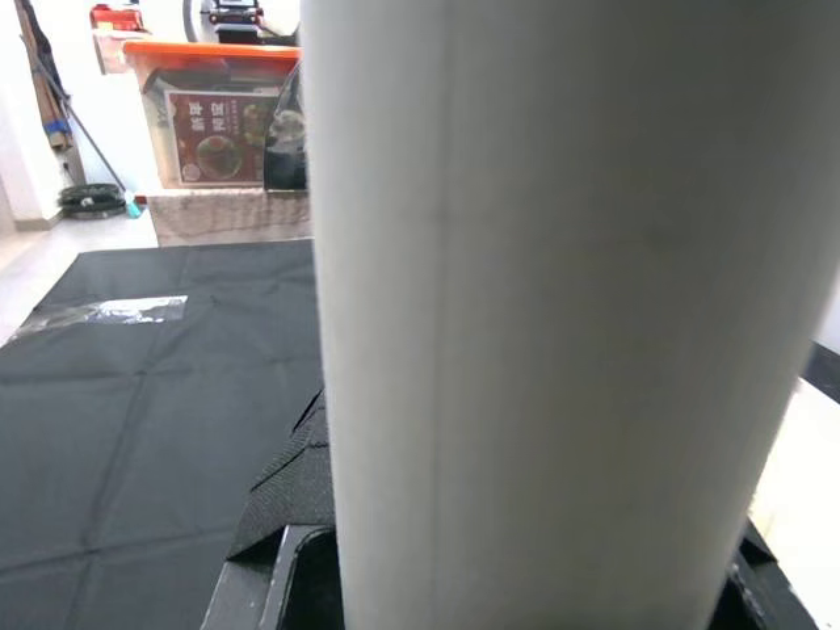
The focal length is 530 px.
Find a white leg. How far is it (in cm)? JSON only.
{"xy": [551, 301], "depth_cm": 4.5}
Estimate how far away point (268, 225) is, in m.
1.196
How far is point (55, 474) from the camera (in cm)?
37.6
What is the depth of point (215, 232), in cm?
117.3
